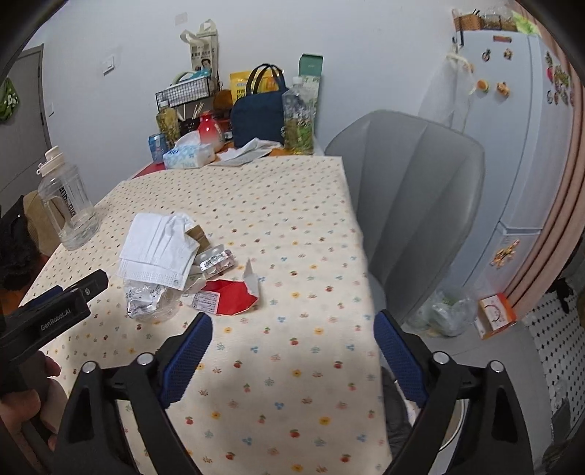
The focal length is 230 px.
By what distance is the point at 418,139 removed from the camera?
45.8cm

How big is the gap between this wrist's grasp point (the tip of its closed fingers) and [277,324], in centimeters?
9.4

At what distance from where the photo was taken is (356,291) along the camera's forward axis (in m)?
0.24

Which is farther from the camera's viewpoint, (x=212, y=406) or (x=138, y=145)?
(x=138, y=145)

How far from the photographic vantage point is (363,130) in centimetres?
55.9

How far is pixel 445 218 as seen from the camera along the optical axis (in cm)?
37.1

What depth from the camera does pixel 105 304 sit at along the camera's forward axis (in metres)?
0.22

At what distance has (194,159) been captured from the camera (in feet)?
1.75

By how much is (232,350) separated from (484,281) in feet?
3.81

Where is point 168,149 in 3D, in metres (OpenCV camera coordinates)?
(-0.452, -0.367, 0.671)

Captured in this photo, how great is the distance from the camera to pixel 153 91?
722 mm

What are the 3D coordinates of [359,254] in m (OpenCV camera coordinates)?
(0.091, 0.006, 0.292)

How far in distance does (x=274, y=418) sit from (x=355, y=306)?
0.457 feet

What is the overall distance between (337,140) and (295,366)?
61.0cm

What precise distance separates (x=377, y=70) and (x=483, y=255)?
3.126 feet

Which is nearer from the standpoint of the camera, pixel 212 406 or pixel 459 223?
pixel 212 406

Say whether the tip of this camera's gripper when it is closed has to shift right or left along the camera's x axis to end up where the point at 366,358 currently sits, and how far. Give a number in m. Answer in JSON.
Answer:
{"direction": "right", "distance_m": 0.067}

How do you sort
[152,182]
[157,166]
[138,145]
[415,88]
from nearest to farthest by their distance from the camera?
[152,182] < [157,166] < [415,88] < [138,145]

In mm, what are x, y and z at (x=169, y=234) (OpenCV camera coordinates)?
(-146, -19, 239)

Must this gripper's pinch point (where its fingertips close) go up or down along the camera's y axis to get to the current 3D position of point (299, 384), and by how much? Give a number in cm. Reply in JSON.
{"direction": "down", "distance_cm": 7.8}

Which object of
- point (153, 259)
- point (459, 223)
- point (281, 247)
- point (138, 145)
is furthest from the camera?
point (138, 145)

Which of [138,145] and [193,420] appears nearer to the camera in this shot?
[193,420]

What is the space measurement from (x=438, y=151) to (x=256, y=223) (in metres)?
0.44

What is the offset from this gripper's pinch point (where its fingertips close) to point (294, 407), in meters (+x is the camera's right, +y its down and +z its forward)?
(0.001, 0.092, 0.022)

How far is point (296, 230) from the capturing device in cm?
32.9

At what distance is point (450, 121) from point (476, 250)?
2.117 ft

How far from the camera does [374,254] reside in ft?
2.10
